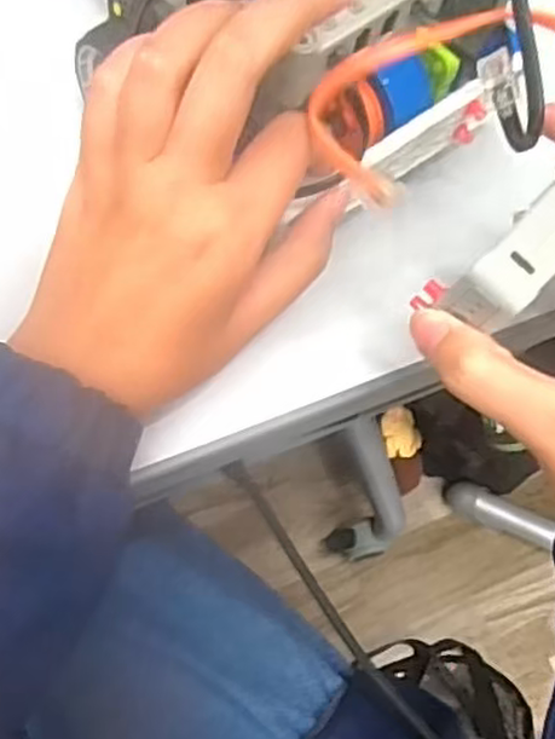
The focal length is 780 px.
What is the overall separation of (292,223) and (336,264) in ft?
0.170

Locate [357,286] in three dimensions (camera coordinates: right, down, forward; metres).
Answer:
(0.031, -0.032, 0.345)

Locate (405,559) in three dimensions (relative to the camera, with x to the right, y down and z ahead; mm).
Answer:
(149, 226, 922)

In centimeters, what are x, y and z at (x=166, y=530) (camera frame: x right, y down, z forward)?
(-6.6, 9.6, 45.1)

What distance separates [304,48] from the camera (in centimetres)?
29.4

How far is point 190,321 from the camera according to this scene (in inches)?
10.39

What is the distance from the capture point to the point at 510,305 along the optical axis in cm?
25.0

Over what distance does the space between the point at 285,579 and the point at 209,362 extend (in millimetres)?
646

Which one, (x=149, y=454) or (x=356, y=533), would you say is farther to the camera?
(x=356, y=533)

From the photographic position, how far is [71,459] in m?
0.247

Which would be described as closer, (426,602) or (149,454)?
(149,454)

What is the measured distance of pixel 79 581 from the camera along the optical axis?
0.251 m

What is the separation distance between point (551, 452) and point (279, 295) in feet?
0.347

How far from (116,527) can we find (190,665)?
0.517 feet

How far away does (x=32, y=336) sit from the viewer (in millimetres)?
275

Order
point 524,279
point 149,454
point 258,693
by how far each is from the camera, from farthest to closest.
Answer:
point 258,693
point 149,454
point 524,279

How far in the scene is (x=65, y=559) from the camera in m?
0.244

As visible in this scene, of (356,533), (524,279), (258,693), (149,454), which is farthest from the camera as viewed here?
(356,533)

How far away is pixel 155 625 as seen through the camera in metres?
0.395

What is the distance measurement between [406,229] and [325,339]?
6.1 cm

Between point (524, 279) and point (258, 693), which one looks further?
point (258, 693)

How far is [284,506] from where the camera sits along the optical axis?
93.3 centimetres

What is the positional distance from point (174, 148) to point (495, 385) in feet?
0.396
